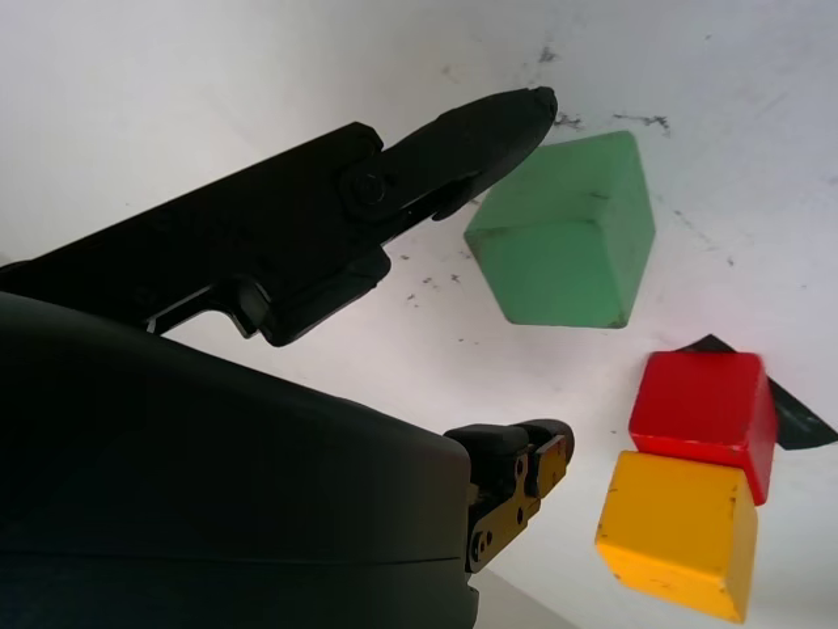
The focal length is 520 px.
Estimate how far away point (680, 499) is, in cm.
20.2
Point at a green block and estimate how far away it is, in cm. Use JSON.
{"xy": [564, 237], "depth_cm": 15.2}
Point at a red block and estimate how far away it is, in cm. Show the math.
Location: (703, 405)
Edges: (636, 395), (777, 435)
Apparent span = sqrt((777 - 636)^2 + (435 - 395)^2) = 147 px
Actual span ≈ 6.4 cm
Depth = focal length * actual span / apparent span = 520 * 6.4 / 147 = 22.6 cm
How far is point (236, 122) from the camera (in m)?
0.27
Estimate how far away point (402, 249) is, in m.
0.30
